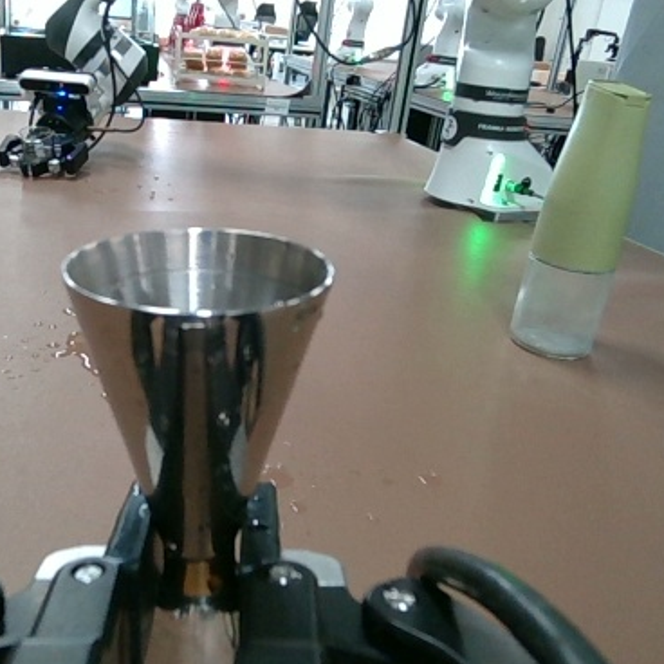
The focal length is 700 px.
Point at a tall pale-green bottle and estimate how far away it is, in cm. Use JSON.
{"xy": [583, 221], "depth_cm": 57.3}
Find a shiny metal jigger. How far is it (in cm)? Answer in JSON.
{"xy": [197, 365], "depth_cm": 11.1}
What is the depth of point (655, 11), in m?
1.734
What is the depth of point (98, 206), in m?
0.919
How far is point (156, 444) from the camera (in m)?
0.123
